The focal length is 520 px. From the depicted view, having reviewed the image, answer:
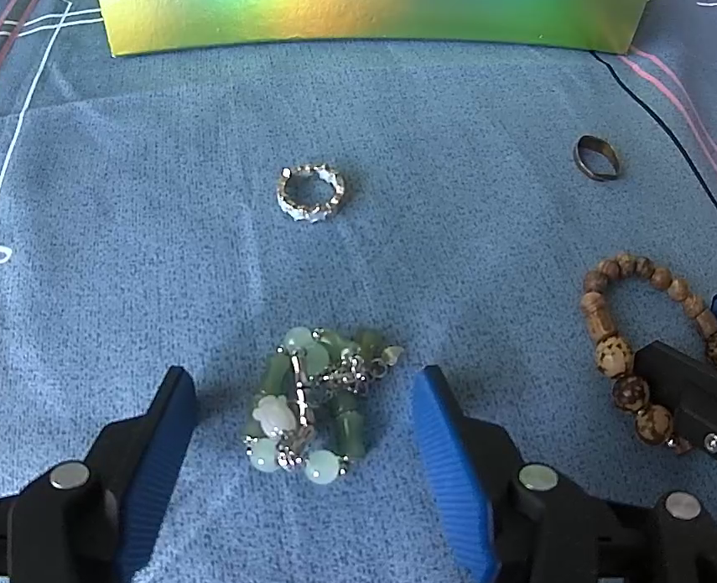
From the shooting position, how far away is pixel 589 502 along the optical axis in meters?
0.075

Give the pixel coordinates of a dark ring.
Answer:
(583,157)

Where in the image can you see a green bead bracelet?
(314, 413)

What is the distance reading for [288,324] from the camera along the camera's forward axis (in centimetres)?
14.1

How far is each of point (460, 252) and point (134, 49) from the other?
0.169 meters

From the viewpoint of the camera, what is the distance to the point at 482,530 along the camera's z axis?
0.075m

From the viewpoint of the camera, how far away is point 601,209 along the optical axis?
0.578ft

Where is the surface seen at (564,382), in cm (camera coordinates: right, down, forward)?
(5.9, 2.6, 13.7)

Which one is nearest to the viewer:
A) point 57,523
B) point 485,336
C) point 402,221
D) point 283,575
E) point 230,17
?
point 57,523

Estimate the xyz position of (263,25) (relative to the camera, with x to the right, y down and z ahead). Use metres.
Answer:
(-0.040, -0.117, 0.204)

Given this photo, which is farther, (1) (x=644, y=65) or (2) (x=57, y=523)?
(1) (x=644, y=65)

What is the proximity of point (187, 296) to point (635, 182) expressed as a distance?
17.5 cm

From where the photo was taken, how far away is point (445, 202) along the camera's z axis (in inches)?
6.70

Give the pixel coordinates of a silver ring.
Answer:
[289,195]

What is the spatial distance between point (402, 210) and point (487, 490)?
0.105 m

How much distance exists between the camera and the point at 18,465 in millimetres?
108

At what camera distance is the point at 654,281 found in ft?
0.513

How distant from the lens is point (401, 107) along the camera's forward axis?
0.643 feet

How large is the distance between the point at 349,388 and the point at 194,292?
2.08 inches

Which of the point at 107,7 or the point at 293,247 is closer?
the point at 293,247
